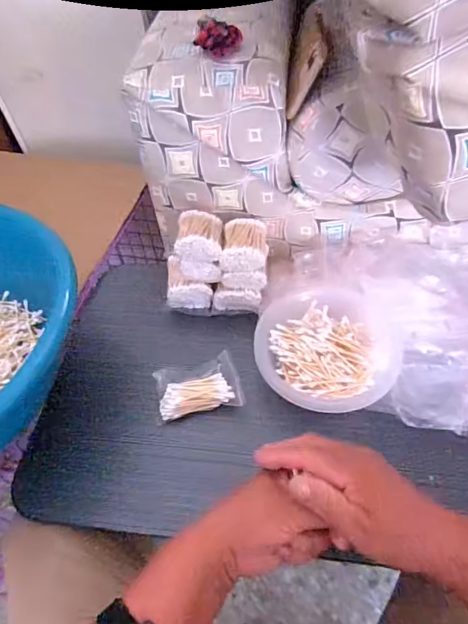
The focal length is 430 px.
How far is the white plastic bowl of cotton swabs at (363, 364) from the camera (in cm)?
54.1
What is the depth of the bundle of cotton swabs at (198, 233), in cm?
58.5
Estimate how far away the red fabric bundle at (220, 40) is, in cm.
47.0
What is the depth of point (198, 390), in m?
0.531
